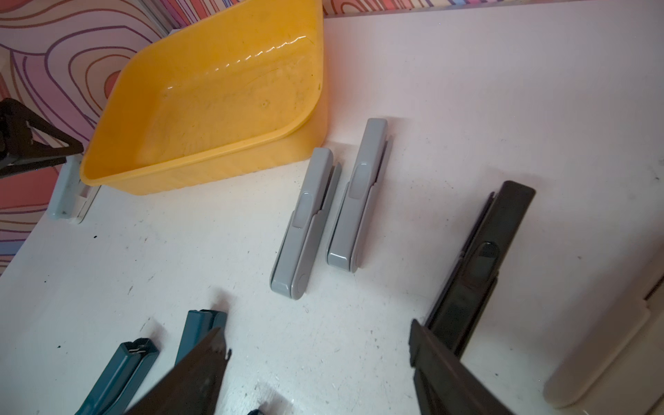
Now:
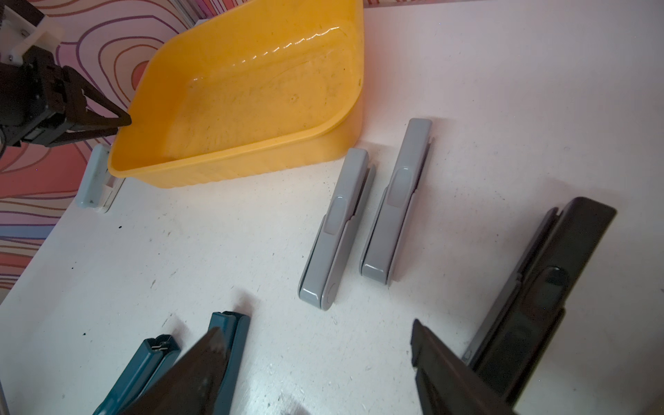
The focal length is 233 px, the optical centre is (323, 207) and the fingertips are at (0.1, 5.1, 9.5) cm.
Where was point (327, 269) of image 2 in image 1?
[296, 261]
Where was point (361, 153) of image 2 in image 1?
[325, 151]
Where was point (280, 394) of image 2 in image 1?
[257, 383]
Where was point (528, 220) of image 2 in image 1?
[472, 204]
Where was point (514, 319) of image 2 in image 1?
[456, 290]
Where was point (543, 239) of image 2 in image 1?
[481, 219]
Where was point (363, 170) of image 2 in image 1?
[328, 167]
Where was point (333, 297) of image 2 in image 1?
[304, 287]
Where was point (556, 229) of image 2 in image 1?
[490, 210]
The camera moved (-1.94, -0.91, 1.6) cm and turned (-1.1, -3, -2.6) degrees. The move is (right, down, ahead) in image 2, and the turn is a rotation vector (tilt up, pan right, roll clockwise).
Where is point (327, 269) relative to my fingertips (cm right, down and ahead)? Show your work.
In image 1: (296, 261)
Lens distortion: small
Without the rotation = (296, 261) rotated by (1.1, 3, 2.6) degrees = (306, 255)
Shift in x = 306 - 327 = -21 px
Pixels from centre = 306 - 323 = -17 px
Depth = (focal length * move right - pixels from centre * move ahead) / shift = (233 * (-1.94) - (-17) * 1.6) / (-21) = (-452.02 - (-27.2)) / (-21) = -424.82 / (-21) = 20.2 cm
Right of the camera ~ 0.4 cm
Down from the camera ~ 5.0 cm
From the fingertips = (right, down, depth) - fingertips = (0.4, 5.0, 20.2) - (0.1, 5.1, 9.5) = (0.3, -0.1, 10.7) cm
Between the fingers? no
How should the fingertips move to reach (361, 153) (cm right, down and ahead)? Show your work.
In image 1: (325, 151)
Lens distortion: small
Without the rotation = (325, 151) rotated by (1.1, 3, 2.6) degrees = (340, 147)
Shift in x = 340 - 361 = -21 px
Pixels from centre = 340 - 323 = 17 px
Depth = (focal length * move right - pixels from centre * move ahead) / shift = (233 * (-1.94) - 17 * 1.6) / (-21) = (-452.02 - 27.2) / (-21) = -479.22 / (-21) = 22.8 cm
Right of the camera ~ 3.7 cm
Down from the camera ~ -5.0 cm
From the fingertips = (right, down, depth) - fingertips = (3.7, -5.0, 22.8) - (0.1, 5.1, 9.5) = (3.6, -10.1, 13.3) cm
Between the fingers? no
